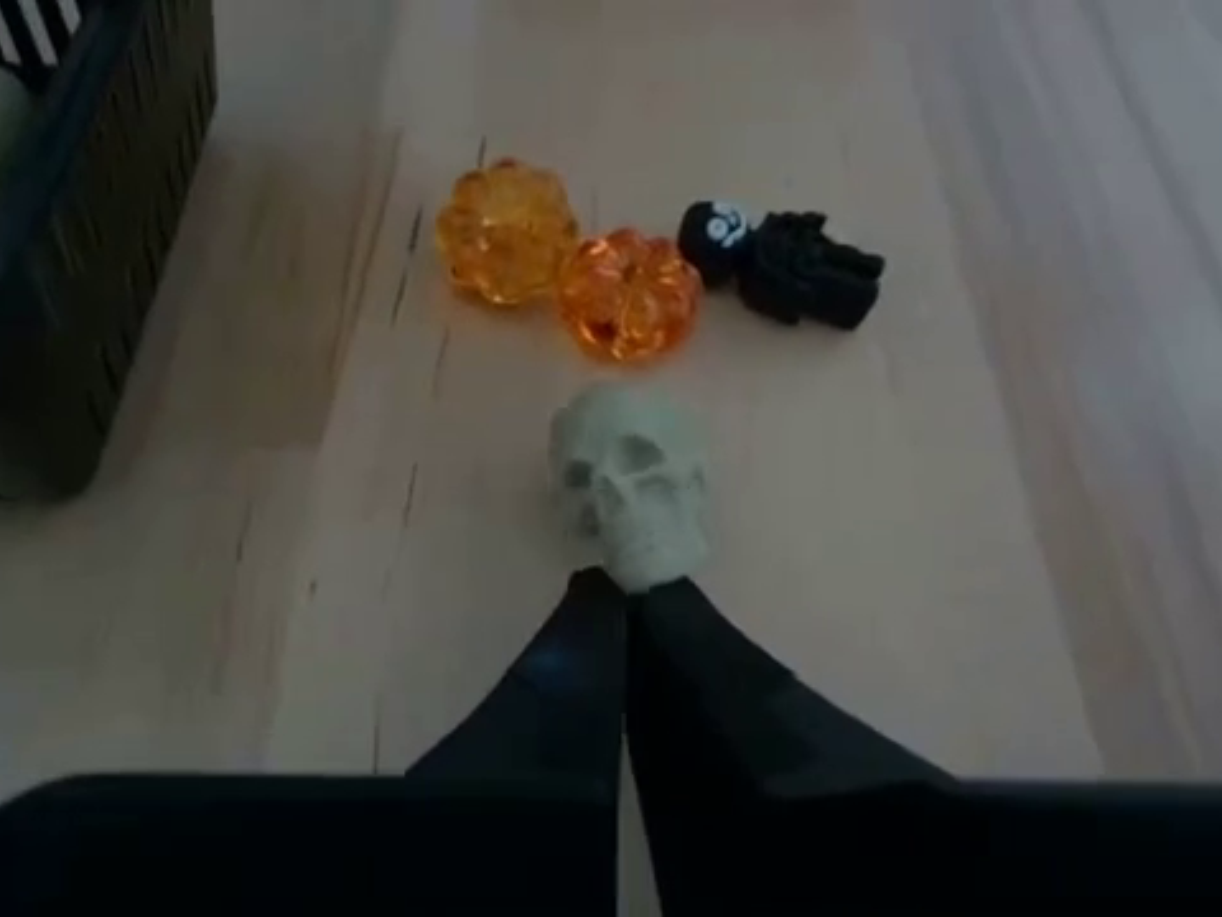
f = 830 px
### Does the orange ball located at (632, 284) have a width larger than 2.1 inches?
Nope.

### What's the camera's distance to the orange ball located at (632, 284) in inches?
Around 5.3 inches.

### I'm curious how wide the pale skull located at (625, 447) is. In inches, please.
Around 0.7 inches.

